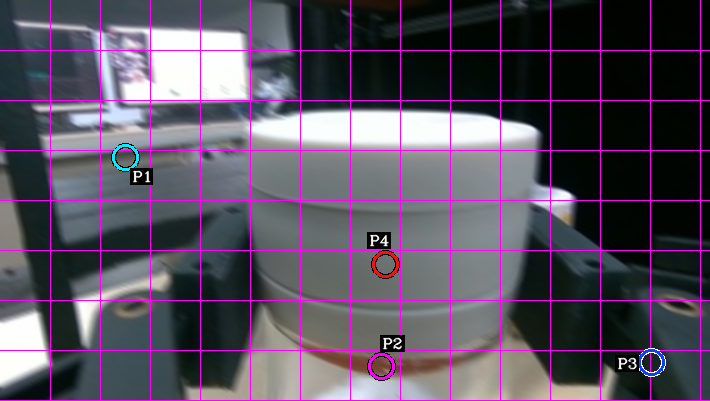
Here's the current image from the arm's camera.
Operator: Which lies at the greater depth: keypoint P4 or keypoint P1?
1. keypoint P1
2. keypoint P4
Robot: 1. keypoint P1
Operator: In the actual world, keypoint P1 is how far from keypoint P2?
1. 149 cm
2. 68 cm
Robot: 1. 149 cm
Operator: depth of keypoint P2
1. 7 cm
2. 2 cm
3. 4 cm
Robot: 1. 7 cm
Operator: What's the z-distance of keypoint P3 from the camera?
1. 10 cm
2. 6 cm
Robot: 2. 6 cm
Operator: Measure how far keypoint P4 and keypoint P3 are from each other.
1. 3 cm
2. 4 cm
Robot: 2. 4 cm
